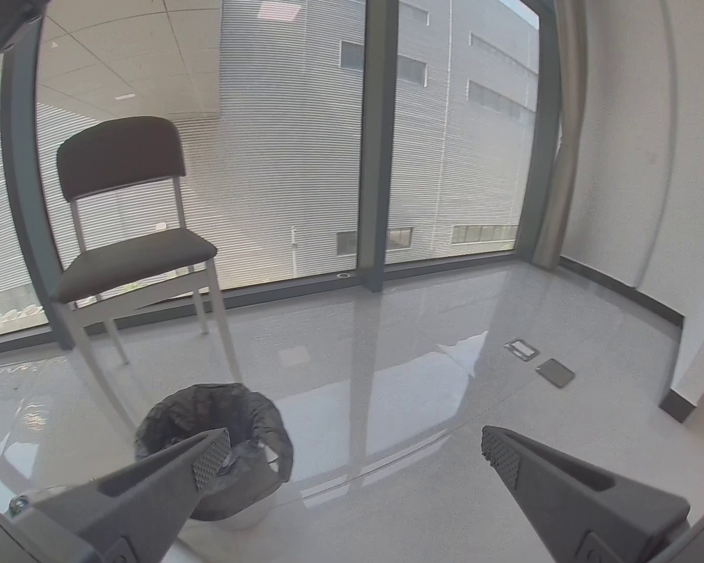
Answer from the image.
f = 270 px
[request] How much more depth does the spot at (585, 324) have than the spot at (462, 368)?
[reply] 0.9 feet
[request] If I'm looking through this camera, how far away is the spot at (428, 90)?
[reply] 4.0 feet
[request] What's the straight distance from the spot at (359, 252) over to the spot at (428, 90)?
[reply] 3.1 feet
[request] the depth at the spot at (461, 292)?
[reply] 4.5 feet
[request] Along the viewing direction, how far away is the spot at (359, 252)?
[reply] 4.6 feet
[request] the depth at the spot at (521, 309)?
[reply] 4.1 feet
